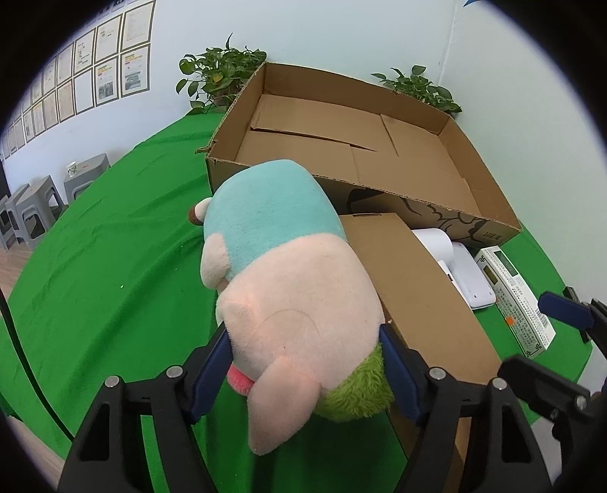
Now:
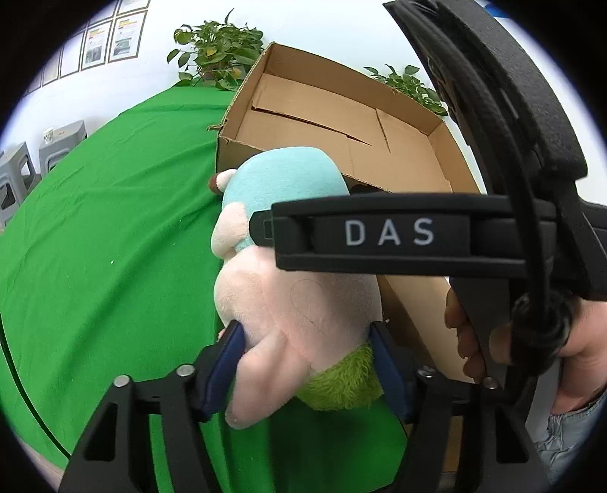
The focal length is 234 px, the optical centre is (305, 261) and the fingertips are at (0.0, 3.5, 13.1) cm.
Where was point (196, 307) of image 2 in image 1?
[195, 329]
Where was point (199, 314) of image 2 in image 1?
[197, 335]
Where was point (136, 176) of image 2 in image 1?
[147, 207]
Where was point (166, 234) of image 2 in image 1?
[168, 260]
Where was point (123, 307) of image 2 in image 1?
[129, 327]
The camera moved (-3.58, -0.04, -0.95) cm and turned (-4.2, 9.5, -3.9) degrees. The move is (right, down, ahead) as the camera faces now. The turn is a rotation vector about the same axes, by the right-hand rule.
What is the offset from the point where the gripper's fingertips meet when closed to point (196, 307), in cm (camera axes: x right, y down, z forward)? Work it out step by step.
In image 1: (195, 329)
Lens distortion: too large to triangulate
Depth ≈ 15.9 cm
Right of the camera ≈ -8.1 cm
Down from the camera ≈ 3.4 cm
Offset = (right, down, depth) - fingertips = (-8.1, 3.4, 15.9) - (0.0, 3.5, 13.1) = (-8.1, -0.1, 2.8) cm
Would the fingertips close on that exact spot? no
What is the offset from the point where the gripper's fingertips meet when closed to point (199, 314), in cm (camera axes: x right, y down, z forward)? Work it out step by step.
In image 1: (197, 335)
Lens distortion: too large to triangulate
Depth ≈ 15.7 cm
Right of the camera ≈ -7.9 cm
Down from the camera ≈ 4.0 cm
Offset = (right, down, depth) - fingertips = (-7.9, 4.0, 15.7) - (0.0, 3.5, 13.1) = (-7.9, 0.5, 2.6) cm
Would the fingertips close on that exact spot? no
